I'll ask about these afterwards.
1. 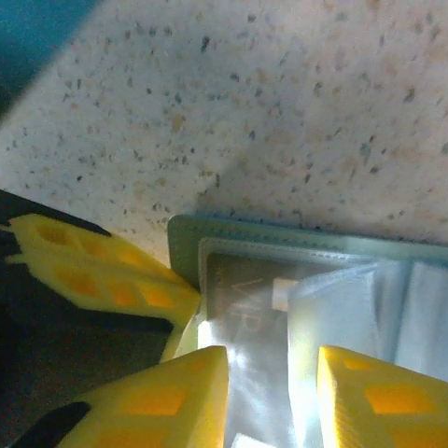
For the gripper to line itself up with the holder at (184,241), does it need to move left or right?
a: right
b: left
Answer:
b
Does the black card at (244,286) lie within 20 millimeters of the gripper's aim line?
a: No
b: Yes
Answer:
b
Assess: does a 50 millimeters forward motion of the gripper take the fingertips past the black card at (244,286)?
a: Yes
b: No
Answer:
a
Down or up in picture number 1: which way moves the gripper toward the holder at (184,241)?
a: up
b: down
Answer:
a
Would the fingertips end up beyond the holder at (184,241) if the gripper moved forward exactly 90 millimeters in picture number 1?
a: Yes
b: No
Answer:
a
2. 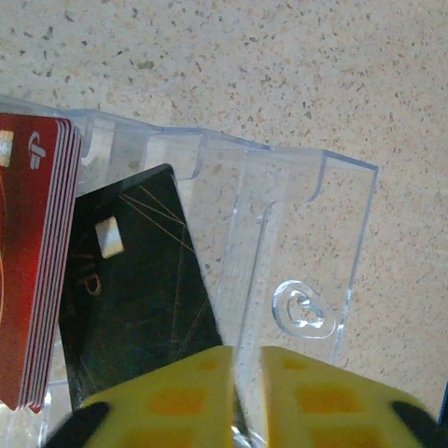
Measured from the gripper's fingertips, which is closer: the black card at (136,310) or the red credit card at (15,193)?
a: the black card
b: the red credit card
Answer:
a
